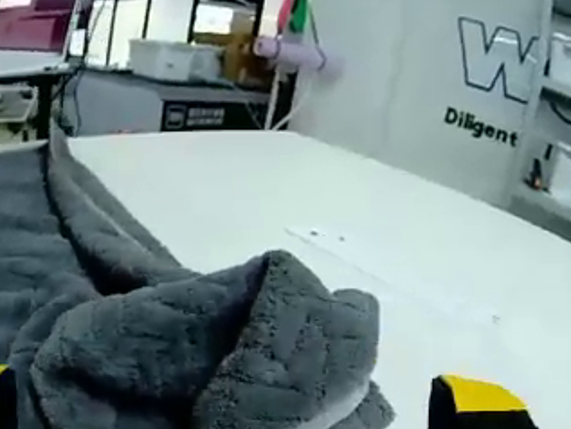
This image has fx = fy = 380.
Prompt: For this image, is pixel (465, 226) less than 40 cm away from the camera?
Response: No.

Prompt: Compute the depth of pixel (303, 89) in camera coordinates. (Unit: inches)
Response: 106.4 in.

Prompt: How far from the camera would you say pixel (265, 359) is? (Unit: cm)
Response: 14.2 cm.

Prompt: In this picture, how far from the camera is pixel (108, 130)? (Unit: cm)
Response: 239.1 cm.

